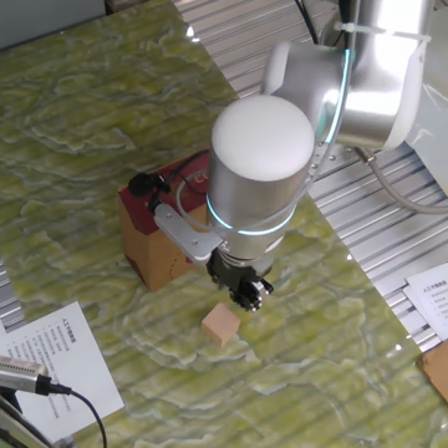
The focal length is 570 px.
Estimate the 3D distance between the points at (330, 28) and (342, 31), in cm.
4.0
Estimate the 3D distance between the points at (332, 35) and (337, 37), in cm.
1.3
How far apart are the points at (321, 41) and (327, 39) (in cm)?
2.3
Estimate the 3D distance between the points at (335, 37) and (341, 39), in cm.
1.4
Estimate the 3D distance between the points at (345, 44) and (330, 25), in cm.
5.3
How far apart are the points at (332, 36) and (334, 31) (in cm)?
0.9
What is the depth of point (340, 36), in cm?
99.3
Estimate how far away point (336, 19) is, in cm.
100.9
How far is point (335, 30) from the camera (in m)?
1.000
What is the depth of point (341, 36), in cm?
99.1
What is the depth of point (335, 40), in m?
1.005
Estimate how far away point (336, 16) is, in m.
1.015
